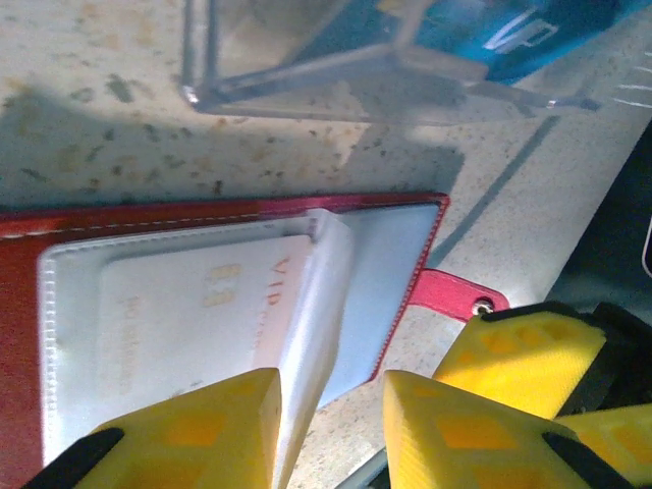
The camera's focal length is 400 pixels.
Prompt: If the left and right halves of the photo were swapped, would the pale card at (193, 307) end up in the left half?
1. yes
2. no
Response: 2.

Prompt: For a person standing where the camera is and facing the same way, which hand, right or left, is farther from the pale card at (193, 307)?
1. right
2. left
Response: 1.

